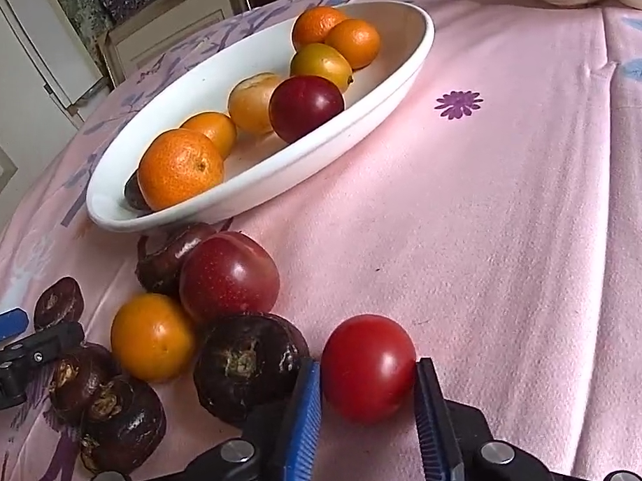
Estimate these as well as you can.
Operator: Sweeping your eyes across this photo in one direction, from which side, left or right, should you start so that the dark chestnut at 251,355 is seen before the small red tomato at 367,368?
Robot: left
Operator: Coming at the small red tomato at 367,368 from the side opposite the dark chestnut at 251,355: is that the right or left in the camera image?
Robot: right
